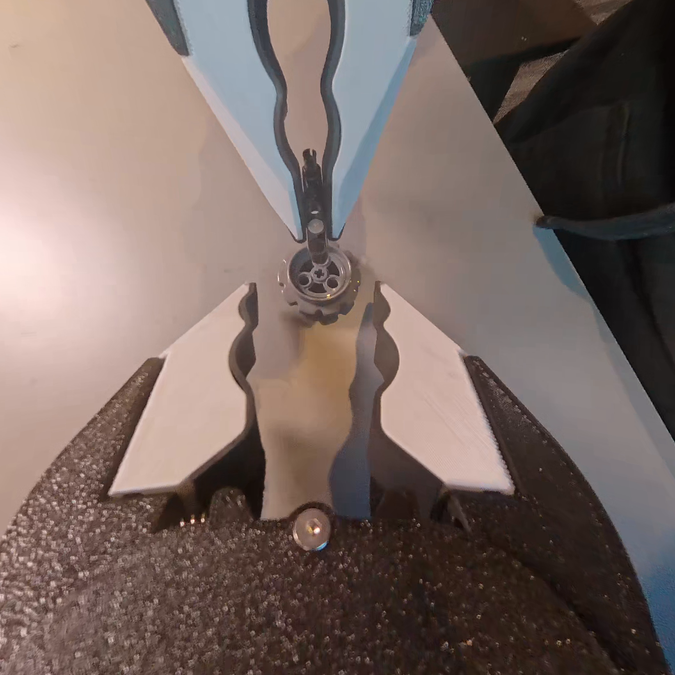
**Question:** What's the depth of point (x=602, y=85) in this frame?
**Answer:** around 172 millimetres

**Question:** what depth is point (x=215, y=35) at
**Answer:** around 81 millimetres

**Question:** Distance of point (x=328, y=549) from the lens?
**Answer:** around 53 millimetres

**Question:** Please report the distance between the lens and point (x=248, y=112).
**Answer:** around 93 millimetres

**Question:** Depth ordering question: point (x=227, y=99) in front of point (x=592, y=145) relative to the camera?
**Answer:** yes

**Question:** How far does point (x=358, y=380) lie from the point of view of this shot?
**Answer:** around 158 millimetres

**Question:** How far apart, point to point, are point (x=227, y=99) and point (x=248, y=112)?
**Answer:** around 7 millimetres

